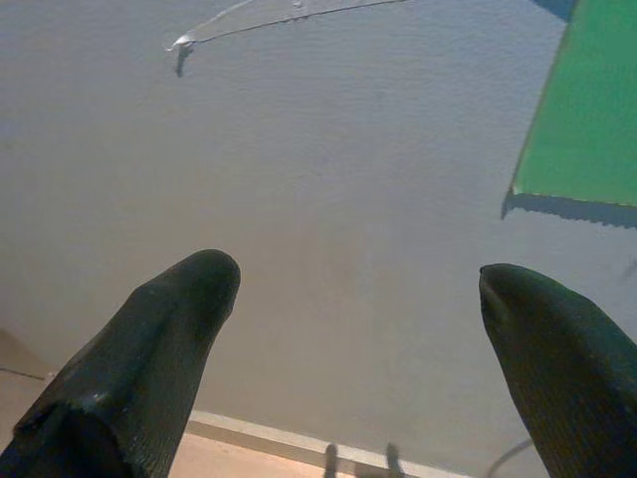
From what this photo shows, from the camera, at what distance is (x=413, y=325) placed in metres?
0.351

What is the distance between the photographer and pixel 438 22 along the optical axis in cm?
17.5

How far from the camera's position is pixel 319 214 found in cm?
28.0

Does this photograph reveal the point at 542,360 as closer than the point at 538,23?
Yes

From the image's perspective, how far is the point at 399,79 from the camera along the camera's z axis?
0.197m

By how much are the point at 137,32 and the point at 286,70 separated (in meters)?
0.079

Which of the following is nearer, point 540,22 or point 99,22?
point 540,22

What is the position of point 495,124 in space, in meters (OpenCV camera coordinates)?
(0.086, -0.056, 0.200)

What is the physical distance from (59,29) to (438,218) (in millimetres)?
240

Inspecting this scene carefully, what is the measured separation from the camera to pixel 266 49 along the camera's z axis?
0.202m

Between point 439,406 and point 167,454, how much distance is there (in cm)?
45.0

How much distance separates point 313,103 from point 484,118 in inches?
3.46

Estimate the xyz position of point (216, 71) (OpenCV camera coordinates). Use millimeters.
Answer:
(-57, -90, 217)

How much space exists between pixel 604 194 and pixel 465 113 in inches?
3.45

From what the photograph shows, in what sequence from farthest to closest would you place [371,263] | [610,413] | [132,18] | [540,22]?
[371,263], [132,18], [540,22], [610,413]

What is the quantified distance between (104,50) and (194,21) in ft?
0.198

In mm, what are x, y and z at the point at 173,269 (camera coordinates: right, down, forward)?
(-32, 7, 87)

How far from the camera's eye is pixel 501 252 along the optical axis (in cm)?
26.3

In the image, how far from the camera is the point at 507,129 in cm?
20.0

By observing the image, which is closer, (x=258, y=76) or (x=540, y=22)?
(x=540, y=22)

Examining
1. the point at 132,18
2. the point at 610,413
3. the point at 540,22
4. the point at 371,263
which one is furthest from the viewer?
the point at 371,263

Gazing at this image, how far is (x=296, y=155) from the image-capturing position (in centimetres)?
24.7

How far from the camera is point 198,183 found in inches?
11.22
